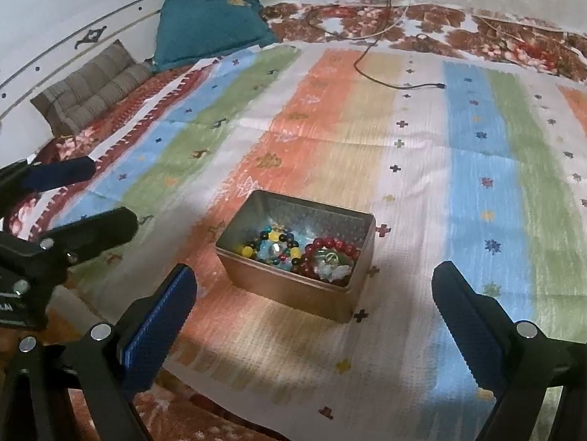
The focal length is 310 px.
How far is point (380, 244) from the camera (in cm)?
34.6
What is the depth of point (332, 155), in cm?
47.2
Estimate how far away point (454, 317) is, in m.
0.09
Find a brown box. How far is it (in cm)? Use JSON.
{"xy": [315, 296], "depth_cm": 26.0}
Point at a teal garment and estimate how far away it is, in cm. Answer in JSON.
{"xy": [205, 20], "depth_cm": 87.6}
